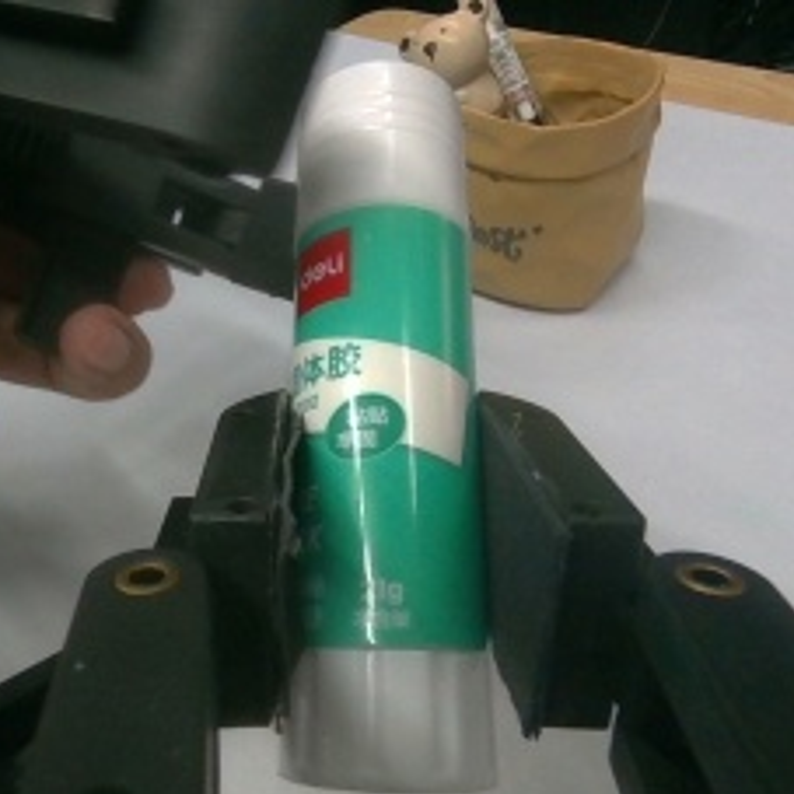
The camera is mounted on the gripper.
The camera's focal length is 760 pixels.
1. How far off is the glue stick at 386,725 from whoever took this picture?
Somewhere near 7.2 cm.
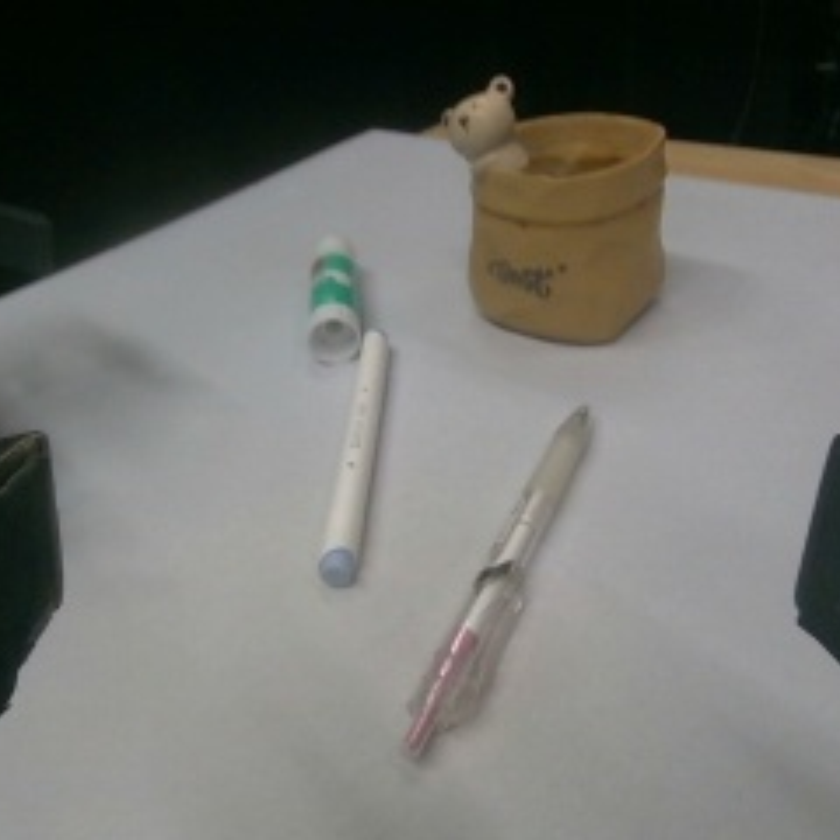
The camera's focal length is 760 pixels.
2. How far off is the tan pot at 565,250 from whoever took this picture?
Somewhere near 30.2 cm.
